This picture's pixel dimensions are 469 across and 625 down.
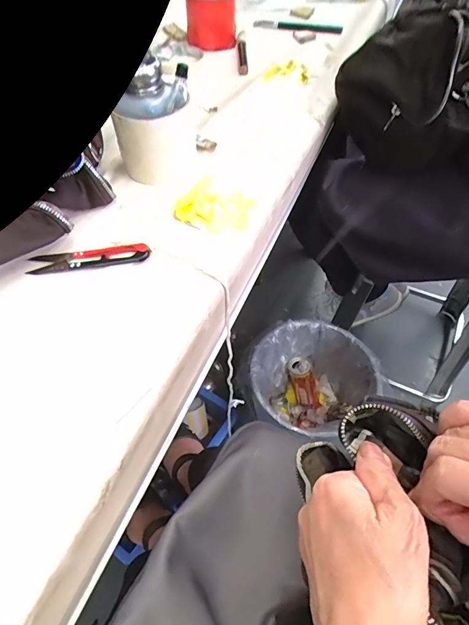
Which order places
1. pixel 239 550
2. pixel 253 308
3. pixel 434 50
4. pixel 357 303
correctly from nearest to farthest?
pixel 239 550
pixel 434 50
pixel 357 303
pixel 253 308

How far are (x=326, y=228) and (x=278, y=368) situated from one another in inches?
12.57

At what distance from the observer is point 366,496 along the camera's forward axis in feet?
0.667

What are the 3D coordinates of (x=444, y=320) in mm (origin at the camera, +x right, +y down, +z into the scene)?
(590, 22, 1098)

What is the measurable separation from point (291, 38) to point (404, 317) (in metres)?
0.814

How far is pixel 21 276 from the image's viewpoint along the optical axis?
1.106 feet

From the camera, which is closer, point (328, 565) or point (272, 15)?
point (328, 565)

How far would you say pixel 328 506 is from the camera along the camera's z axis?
200 millimetres

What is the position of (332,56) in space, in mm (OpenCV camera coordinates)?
(143, -372, 568)

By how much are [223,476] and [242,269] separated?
0.193 meters

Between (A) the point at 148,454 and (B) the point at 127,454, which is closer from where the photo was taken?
(B) the point at 127,454

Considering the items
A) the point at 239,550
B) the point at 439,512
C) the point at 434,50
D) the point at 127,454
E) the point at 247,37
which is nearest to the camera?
the point at 439,512

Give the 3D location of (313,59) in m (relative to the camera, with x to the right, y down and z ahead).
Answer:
(0.117, -0.374, 0.578)

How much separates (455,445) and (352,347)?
0.614 meters

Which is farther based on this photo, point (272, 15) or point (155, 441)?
point (272, 15)

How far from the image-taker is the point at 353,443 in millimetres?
249

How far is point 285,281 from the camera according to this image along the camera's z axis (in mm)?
1244

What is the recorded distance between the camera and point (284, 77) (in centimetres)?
52.9

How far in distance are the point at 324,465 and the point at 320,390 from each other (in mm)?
677

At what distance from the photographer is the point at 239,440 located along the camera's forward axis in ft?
1.283

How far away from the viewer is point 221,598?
332 millimetres

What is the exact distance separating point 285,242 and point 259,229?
2.728 ft

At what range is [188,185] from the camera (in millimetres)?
398
